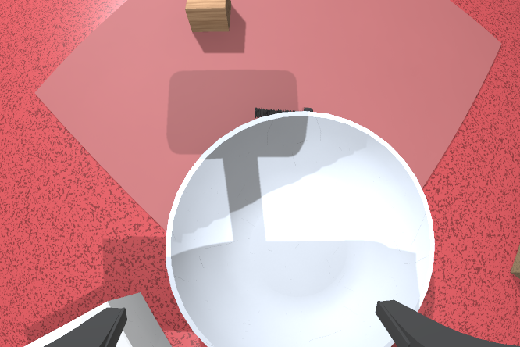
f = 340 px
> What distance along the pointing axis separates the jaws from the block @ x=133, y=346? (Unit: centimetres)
2.2 cm
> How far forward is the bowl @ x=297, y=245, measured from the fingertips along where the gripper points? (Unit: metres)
0.081 m
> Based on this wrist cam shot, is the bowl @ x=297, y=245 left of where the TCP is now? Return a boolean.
False
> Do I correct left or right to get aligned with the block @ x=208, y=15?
Left
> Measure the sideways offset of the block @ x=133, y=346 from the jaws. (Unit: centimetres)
6.1 cm to the left
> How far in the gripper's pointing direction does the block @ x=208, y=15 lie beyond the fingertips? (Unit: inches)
5.5 in
